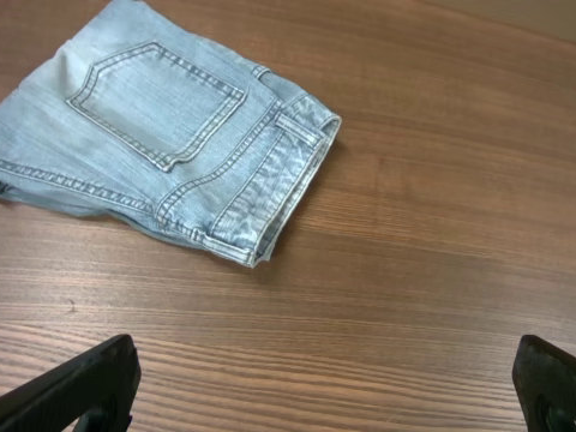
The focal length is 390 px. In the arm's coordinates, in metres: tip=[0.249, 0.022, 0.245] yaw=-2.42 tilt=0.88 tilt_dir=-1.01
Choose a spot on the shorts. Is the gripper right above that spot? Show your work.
Shorts: pixel (154, 132)
Spot straight below the gripper: (266, 377)
Gap right in the picture ≈ -0.122 m
Gap up in the picture ≈ 0.208 m
Picture right, in the arm's axes = (cos(yaw), sin(yaw)) = (cos(-2.42), sin(-2.42)) = (-0.751, -0.661)
Picture up, in the arm's axes = (-sin(yaw), cos(yaw)) = (0.661, -0.751)
Move = gap right × picture right + gap up × picture up = -0.122 × (-0.751, -0.661) + 0.208 × (0.661, -0.751) = (0.229, -0.076) m
Goal = tip + move = (0.249, 0.022) + (0.229, -0.076) = (0.478, -0.054) m
Distance to move = √(0.229² + (-0.076)²) = 0.241 m
Lined up (within 0.02 m)? 0.241 ≥ 0.02, so no
